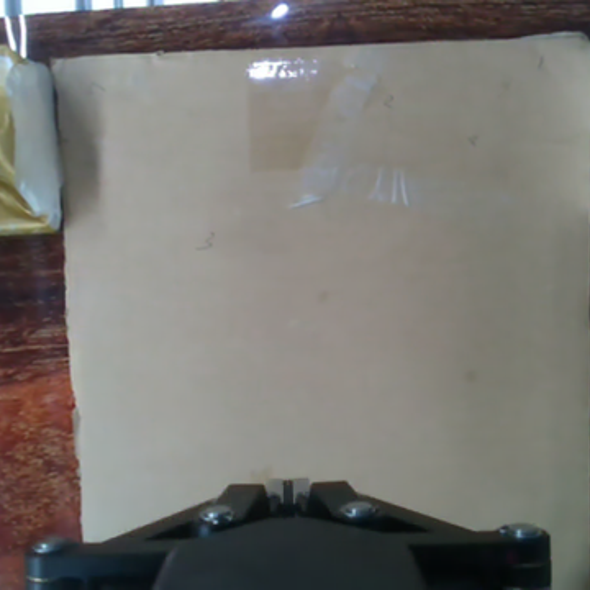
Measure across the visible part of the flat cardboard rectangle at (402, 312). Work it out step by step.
Actual span: about 28.9 cm
Opposite edges: (66, 312), (589, 312)
Span in pixels = 589 - 66 = 523 px
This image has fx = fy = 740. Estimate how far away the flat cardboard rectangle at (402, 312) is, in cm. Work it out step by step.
Depth = focal length * actual span / span in pixels = 740 * 28.9 / 523 = 40.9 cm
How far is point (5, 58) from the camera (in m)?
0.38
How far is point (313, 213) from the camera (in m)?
0.40
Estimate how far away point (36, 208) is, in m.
0.39
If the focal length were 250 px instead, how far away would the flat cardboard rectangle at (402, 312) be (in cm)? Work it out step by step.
Depth = focal length * actual span / span in pixels = 250 * 28.9 / 523 = 13.8 cm
